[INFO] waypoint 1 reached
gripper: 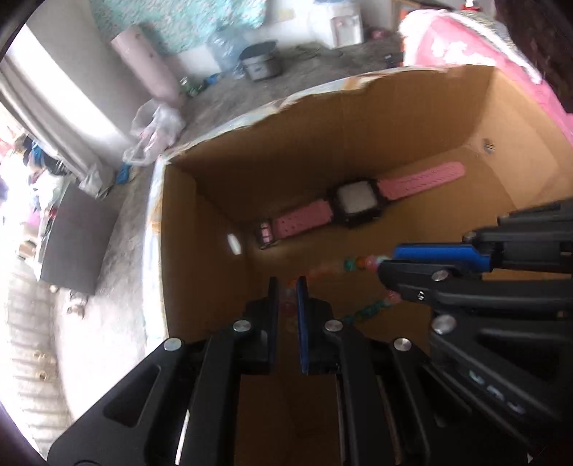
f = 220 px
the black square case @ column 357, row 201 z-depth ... 8.1 inches.
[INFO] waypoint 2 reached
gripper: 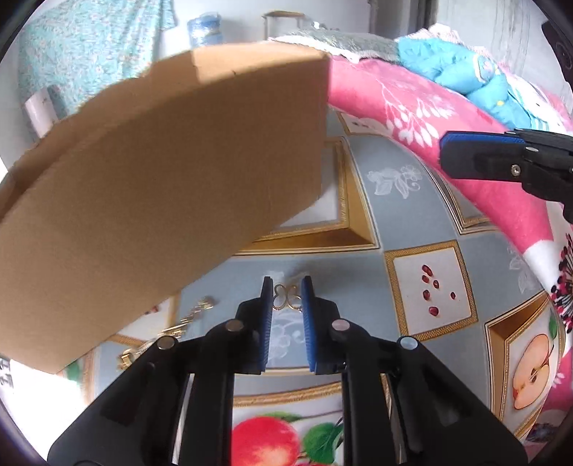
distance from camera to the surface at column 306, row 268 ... 5.8 inches.
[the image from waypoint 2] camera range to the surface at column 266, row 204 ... 5.7 inches.
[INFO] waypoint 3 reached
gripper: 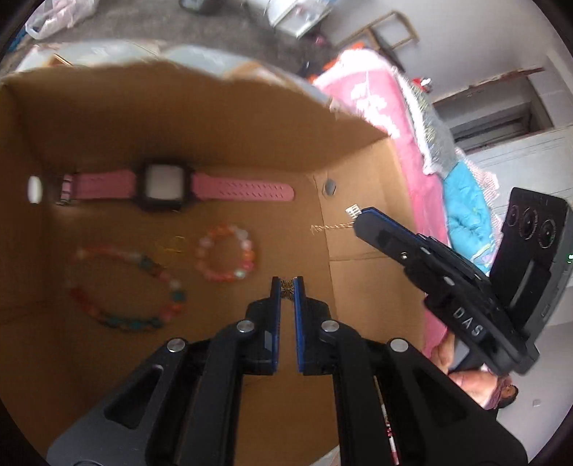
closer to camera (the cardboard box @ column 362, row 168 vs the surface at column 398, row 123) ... The cardboard box @ column 362, row 168.
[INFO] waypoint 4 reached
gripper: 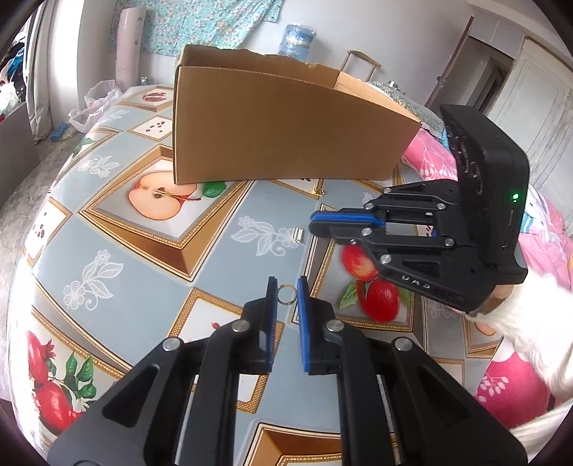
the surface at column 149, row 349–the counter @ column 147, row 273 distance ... 2.1 inches.
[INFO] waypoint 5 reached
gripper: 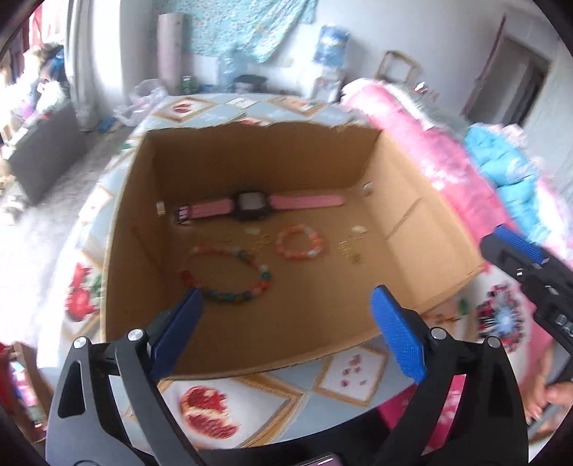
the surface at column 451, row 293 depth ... 6.4 inches.
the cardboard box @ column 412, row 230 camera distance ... 9.4 inches.
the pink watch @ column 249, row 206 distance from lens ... 10.5 inches.
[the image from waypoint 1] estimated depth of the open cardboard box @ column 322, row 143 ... 6.7 inches.
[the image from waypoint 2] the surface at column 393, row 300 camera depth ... 5.1 inches.
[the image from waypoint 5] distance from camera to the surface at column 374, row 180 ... 11.8 inches.
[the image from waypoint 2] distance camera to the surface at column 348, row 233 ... 6.4 inches.
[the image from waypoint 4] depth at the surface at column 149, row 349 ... 4.0 inches.
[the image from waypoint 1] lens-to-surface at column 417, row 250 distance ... 4.7 inches.
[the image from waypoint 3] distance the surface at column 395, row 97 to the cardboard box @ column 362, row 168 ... 16.1 inches.
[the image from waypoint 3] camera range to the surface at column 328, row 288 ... 10.7 inches.
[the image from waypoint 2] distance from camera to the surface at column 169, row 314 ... 5.1 inches.
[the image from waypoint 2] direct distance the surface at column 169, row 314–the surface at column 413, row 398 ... 5.7 inches.
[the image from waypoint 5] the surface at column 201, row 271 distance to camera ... 8.8 inches.
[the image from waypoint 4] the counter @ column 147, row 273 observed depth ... 5.2 inches.
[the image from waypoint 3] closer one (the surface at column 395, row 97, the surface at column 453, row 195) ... The surface at column 395, row 97.
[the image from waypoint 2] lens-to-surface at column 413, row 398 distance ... 1.8 inches.
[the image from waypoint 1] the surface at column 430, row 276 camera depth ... 3.9 inches.
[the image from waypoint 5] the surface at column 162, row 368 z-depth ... 2.4 inches.
